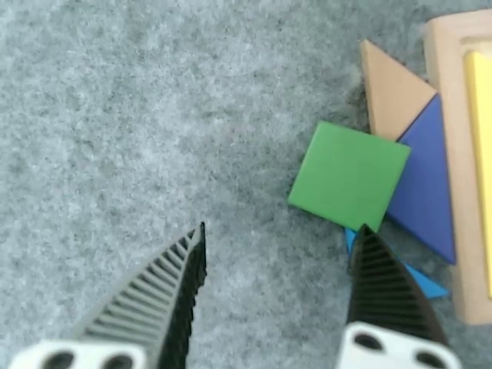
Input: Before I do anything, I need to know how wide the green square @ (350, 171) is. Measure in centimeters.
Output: roughly 3.5 cm
